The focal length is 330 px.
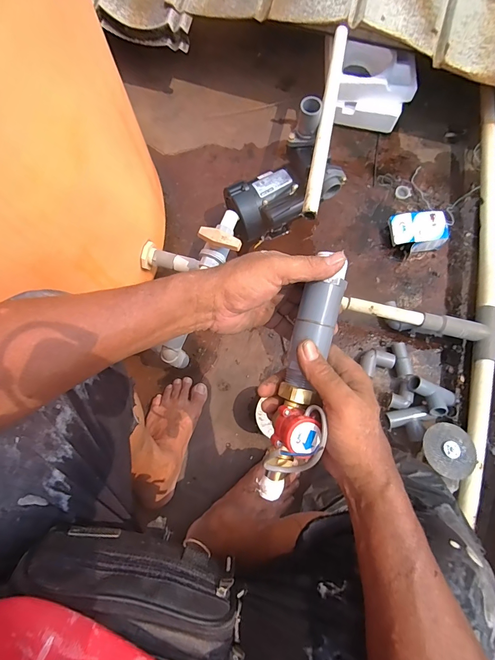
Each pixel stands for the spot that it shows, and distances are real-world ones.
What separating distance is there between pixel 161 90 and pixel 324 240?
643 millimetres

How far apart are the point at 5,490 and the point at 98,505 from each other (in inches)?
3.35

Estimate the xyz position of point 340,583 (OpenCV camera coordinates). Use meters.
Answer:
(0.092, 0.249, 0.327)

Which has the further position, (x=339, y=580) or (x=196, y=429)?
(x=196, y=429)

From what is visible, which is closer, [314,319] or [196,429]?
[314,319]

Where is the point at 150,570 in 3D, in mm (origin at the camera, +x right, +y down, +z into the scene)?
(-83, 207, 285)

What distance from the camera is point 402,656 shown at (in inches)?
9.46

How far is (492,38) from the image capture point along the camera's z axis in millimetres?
747

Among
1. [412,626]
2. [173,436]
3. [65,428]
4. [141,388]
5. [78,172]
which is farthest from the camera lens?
[141,388]

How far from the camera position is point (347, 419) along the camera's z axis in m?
0.280

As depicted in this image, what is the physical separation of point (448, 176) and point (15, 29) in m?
0.935

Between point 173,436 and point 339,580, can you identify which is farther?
point 173,436

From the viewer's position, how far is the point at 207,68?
953 millimetres

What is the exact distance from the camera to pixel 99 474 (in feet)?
1.159

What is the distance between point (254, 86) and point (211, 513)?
44.34 inches

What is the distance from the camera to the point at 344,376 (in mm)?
318

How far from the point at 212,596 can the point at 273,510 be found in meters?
0.382

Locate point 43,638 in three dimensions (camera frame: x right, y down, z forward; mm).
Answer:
(-134, 202, 218)

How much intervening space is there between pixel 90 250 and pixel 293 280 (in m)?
0.354

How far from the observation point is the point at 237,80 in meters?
0.982

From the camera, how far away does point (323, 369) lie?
0.295 metres

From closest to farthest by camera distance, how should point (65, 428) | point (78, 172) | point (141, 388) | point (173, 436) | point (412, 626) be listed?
1. point (412, 626)
2. point (65, 428)
3. point (78, 172)
4. point (173, 436)
5. point (141, 388)

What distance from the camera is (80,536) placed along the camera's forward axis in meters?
0.311
